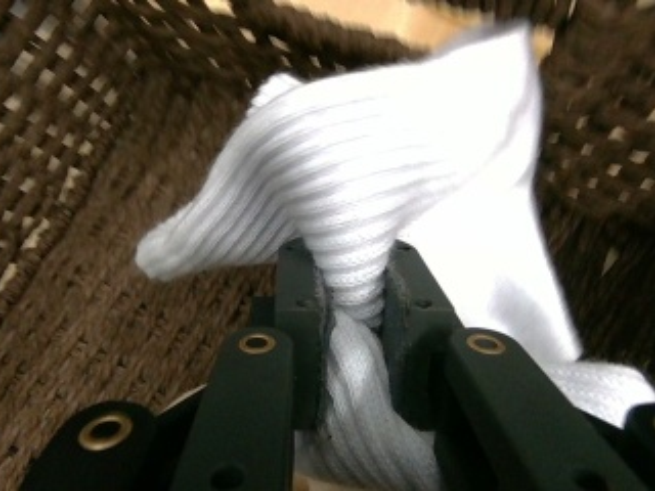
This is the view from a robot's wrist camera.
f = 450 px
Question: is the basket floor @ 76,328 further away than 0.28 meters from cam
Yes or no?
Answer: No.

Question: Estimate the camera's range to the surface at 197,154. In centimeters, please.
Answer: About 20 centimeters.

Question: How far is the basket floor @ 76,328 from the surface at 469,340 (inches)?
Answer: About 7 inches.

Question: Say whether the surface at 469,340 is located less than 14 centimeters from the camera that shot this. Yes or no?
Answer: Yes.

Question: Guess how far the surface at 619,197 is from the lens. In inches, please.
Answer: About 6 inches.

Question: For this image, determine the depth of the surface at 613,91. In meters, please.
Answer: About 0.10 meters.

